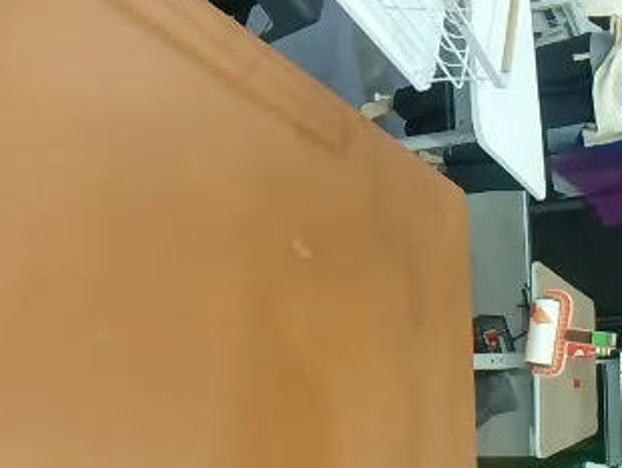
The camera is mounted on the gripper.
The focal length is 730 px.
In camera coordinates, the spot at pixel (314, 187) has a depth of 33.0in.
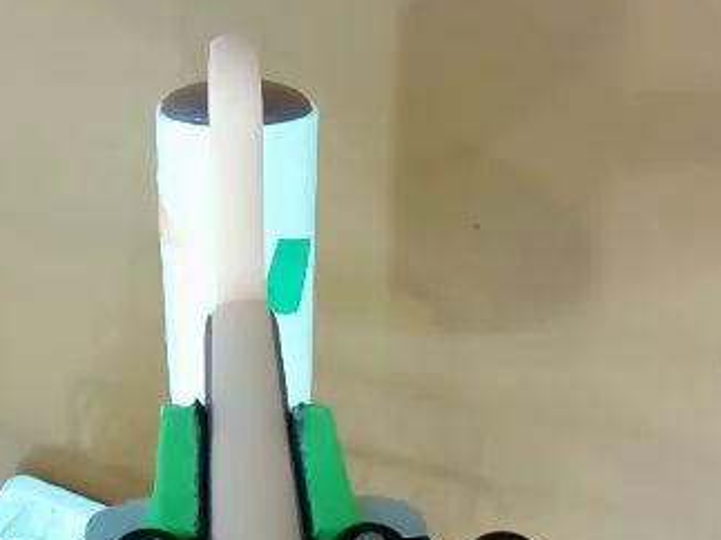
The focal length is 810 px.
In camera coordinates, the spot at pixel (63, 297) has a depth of 14.2in.
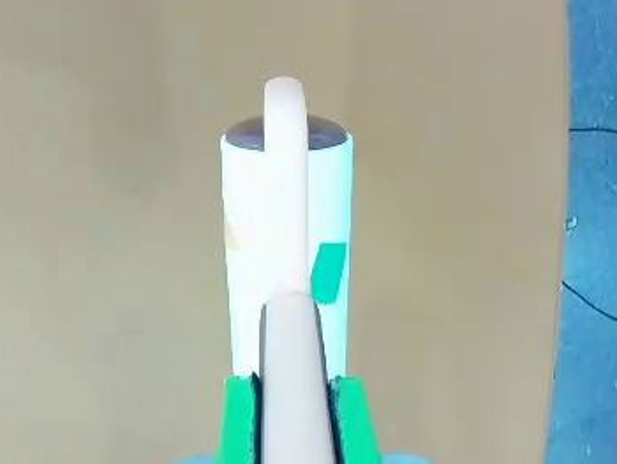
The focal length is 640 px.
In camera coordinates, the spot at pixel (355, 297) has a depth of 16.1in.
